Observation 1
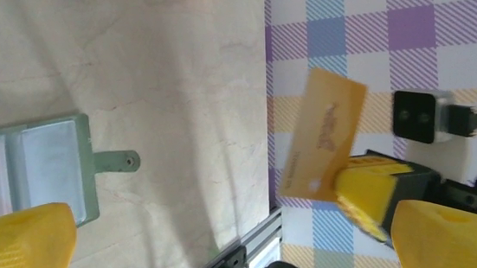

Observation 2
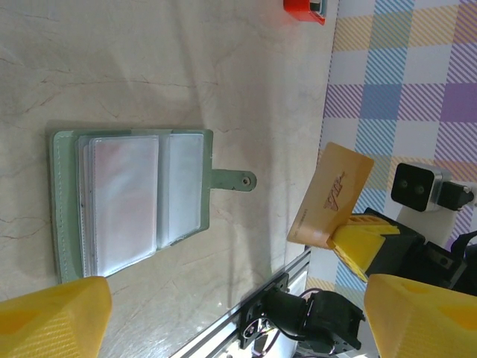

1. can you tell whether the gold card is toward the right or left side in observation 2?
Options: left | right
right
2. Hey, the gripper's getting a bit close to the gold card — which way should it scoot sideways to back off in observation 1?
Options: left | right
left
